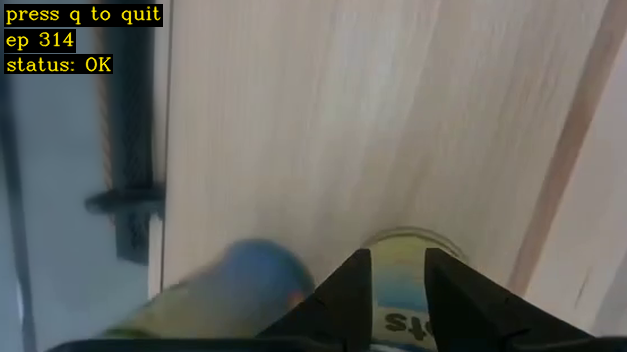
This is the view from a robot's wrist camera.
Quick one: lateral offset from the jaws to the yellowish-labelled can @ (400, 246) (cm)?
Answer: Right 0.8 centimeters.
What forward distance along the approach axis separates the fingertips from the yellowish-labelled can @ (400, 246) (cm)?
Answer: Roughly 6.8 centimeters.
